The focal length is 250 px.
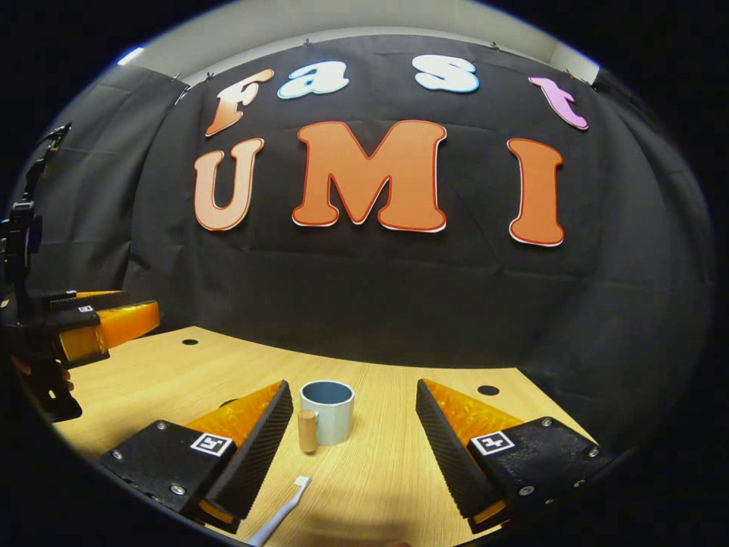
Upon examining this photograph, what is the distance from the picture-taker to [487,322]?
1.744 feet

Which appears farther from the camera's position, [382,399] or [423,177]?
[423,177]

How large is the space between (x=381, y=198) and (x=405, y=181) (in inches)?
2.74

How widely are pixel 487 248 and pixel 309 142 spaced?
0.520m

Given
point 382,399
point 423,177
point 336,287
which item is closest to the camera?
point 382,399

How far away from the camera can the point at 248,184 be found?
0.593m

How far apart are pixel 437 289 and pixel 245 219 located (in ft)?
1.815

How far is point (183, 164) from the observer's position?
0.641m

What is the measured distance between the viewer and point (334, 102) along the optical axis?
0.498 m

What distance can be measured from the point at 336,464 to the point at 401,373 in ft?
1.129

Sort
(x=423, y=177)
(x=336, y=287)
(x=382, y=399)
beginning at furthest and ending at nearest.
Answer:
(x=336, y=287) > (x=423, y=177) > (x=382, y=399)

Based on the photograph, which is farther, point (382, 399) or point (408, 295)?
point (408, 295)

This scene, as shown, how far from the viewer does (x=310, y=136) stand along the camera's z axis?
52.5cm

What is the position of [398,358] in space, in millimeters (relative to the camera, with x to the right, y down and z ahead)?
(92, 256, 607)

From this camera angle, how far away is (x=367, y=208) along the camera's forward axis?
537 millimetres

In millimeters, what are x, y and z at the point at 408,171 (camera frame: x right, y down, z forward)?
(102, -259, 498)

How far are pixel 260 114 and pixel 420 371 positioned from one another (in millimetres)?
953

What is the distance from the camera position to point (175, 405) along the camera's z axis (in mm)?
255

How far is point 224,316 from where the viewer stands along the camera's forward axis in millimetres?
716

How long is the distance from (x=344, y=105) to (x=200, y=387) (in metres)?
0.810

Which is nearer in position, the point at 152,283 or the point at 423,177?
the point at 423,177

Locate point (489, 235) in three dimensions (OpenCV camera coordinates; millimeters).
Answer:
(280, -96, 491)

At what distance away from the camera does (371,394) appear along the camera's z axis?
42.7 cm
